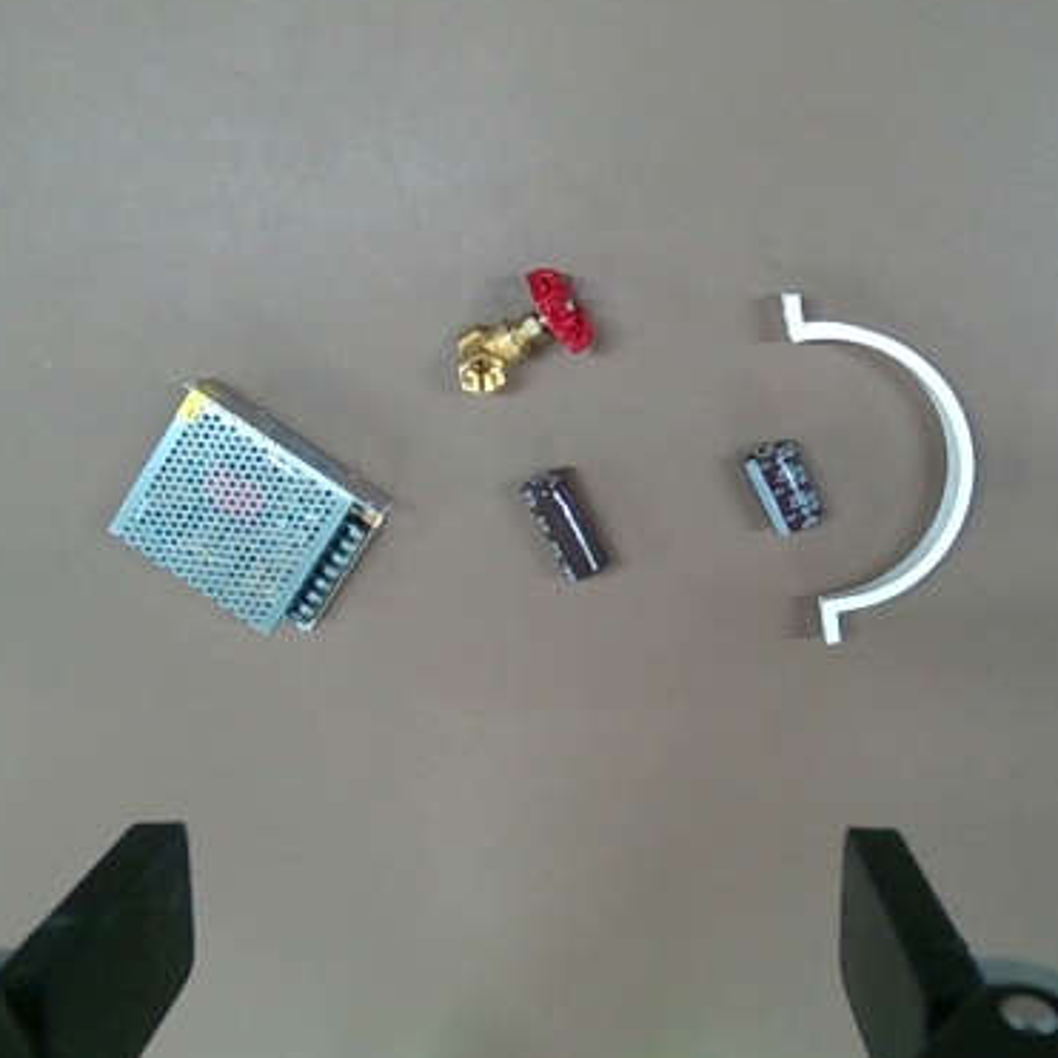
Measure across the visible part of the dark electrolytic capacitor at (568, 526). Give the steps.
True span ~ 6.3 cm
Endpoints: (542, 475), (592, 574)
Span in the image = sqrt((592 - 542)**2 + (574 - 475)**2) = 111 px
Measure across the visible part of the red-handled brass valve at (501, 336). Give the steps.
True span ~ 7.2 cm
Endpoints: (460, 355), (577, 302)
Span in the image = sqrt((577 - 460)**2 + (355 - 302)**2) = 128 px
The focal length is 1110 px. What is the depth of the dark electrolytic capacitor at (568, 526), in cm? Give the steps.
Distance from the camera = focal length * true span / span in the image = 1110 * 6.3 / 111 = 63.0 cm
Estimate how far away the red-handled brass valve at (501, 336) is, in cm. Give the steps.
Distance from the camera = focal length * true span / span in the image = 1110 * 7.2 / 128 = 62.4 cm
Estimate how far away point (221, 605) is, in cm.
67.0
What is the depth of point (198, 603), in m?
0.670
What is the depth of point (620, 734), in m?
0.668
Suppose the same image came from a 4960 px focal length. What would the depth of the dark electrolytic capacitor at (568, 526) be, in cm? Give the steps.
Distance from the camera = focal length * true span / span in the image = 4960 * 6.3 / 111 = 281.5 cm
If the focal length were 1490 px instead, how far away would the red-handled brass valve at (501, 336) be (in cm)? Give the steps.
Distance from the camera = focal length * true span / span in the image = 1490 * 7.2 / 128 = 83.8 cm
